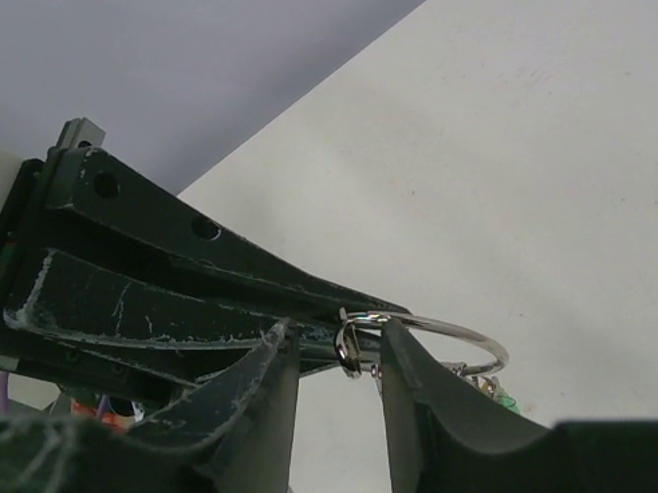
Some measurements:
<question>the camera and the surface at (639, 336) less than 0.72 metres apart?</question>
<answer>Yes</answer>
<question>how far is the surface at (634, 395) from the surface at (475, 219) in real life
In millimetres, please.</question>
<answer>221 millimetres</answer>
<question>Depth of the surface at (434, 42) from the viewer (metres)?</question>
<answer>0.722 metres</answer>
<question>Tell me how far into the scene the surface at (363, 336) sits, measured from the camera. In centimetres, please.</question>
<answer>16.6 centimetres</answer>
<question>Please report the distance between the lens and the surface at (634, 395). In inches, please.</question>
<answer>14.7 inches</answer>
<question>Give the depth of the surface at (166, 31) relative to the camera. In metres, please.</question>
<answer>0.707 metres</answer>
